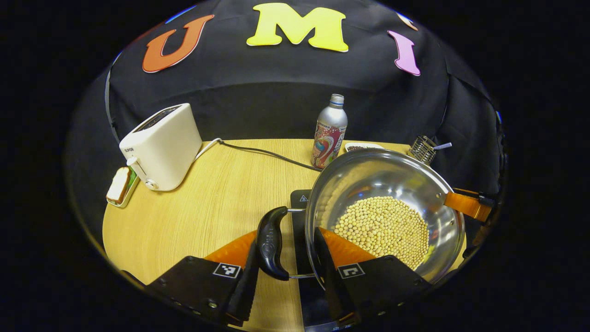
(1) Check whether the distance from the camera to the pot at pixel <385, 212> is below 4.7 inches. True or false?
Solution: False.
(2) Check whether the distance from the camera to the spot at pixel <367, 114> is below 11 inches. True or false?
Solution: False.
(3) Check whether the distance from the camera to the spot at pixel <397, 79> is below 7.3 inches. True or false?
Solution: False.
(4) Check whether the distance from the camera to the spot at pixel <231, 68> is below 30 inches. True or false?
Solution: True.
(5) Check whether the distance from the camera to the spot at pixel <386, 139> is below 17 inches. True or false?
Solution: False.
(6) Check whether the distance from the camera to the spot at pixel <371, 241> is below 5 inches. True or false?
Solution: False.
